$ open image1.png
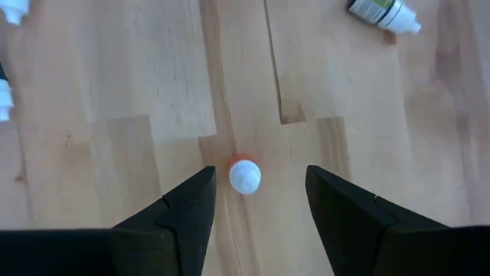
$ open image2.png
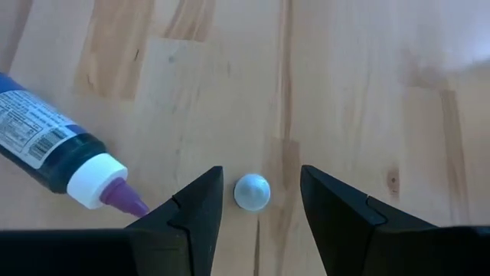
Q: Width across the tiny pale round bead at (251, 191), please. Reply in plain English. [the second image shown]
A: The tiny pale round bead at (251, 191) has a width of 0.022 meters.
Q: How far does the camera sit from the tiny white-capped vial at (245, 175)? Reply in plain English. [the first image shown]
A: Along the camera's viewing axis, the tiny white-capped vial at (245, 175) is 0.128 meters out.
